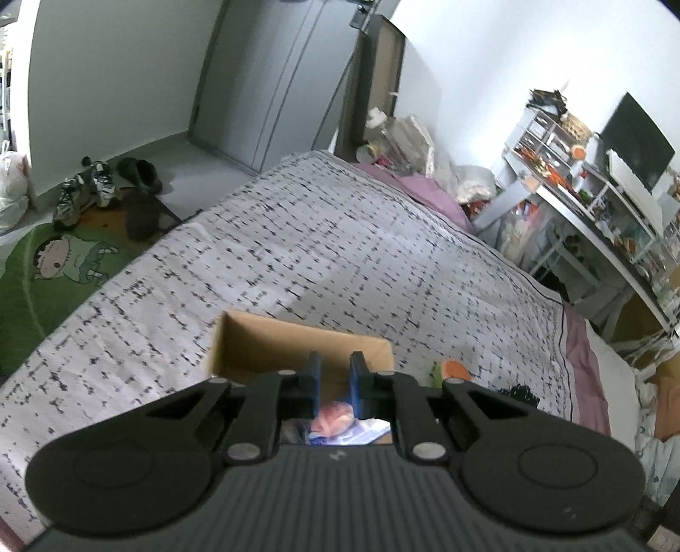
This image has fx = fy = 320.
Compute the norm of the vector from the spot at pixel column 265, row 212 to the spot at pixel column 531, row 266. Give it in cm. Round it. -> 113cm
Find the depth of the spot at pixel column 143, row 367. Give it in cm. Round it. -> 27cm
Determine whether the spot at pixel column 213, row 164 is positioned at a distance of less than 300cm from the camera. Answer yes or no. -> Yes
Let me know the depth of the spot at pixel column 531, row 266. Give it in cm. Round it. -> 115cm
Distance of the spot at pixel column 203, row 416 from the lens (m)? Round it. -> 0.07m
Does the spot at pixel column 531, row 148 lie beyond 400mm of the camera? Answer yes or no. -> Yes
